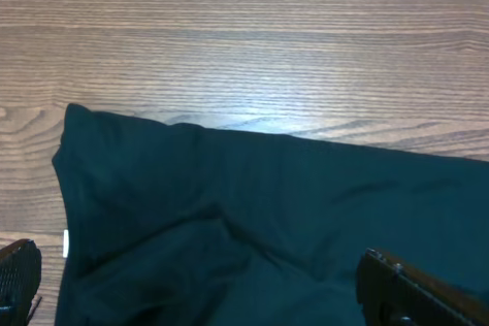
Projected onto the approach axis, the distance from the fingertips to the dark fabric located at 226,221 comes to 0.191 m.
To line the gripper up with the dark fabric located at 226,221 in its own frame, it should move 0.025 m to the right and 0.144 m down.
